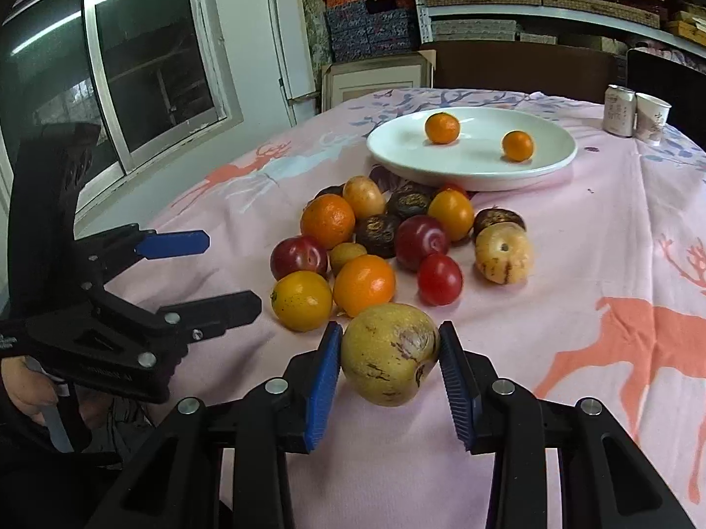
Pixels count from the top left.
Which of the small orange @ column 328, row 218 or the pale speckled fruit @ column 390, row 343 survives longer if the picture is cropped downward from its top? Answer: the pale speckled fruit
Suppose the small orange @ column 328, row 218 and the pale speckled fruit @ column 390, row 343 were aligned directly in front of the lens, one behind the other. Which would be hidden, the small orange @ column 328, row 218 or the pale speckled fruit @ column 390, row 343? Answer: the small orange
